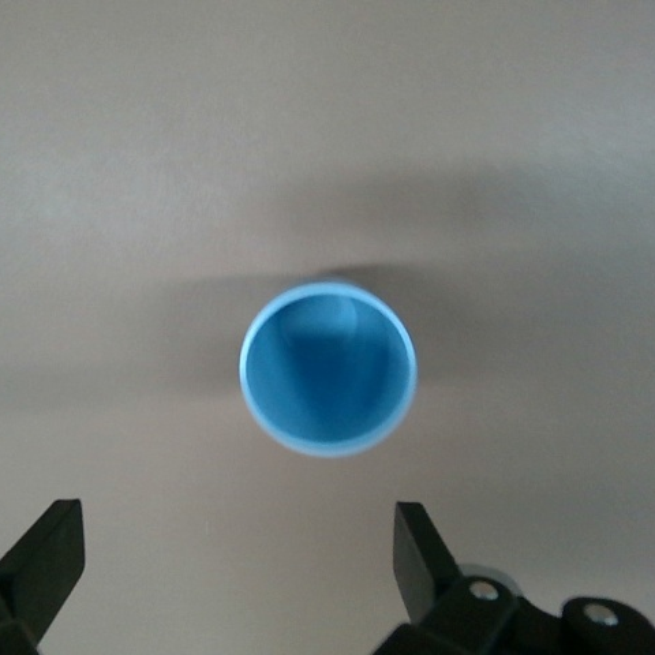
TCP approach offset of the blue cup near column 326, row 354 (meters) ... 0.168
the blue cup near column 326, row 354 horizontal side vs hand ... right
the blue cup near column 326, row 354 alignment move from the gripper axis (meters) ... right 0.044, up 0.035
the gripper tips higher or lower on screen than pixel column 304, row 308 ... lower
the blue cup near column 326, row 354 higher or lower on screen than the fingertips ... higher
